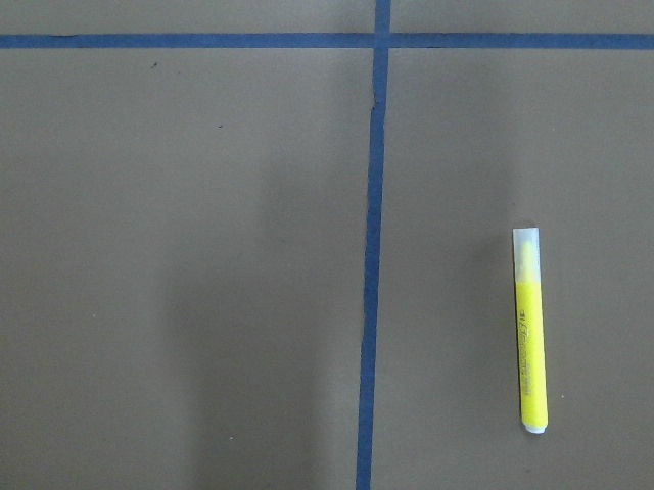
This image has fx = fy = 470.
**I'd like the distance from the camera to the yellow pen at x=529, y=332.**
30.9 cm

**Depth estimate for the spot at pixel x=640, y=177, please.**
31.0 cm

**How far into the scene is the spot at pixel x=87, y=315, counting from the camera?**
34.1 cm

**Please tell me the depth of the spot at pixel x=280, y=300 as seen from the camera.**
33.0 cm

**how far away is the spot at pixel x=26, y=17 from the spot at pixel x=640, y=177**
44.4 cm

